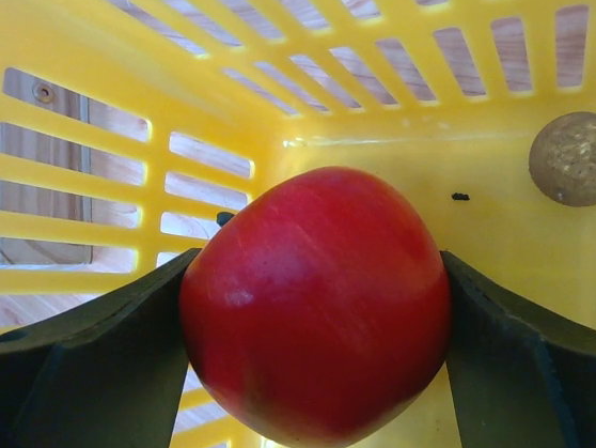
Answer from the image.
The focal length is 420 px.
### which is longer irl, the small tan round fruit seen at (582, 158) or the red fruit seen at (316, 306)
red fruit

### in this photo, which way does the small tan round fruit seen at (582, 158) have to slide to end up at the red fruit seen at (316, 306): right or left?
left

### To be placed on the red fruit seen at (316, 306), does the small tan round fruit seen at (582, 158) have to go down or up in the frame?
down

